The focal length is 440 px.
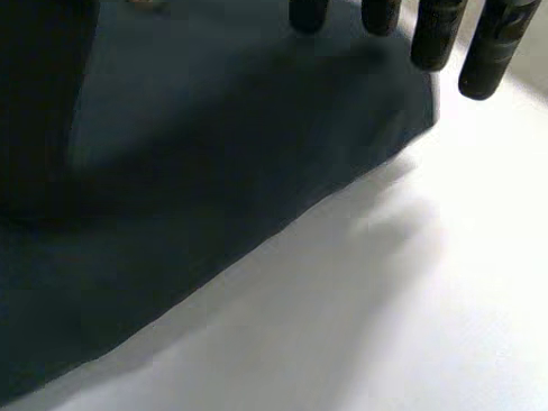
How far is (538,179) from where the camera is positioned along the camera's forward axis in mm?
419

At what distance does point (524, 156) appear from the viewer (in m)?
0.44

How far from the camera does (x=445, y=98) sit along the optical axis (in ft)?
1.54

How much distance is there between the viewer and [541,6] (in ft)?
1.67
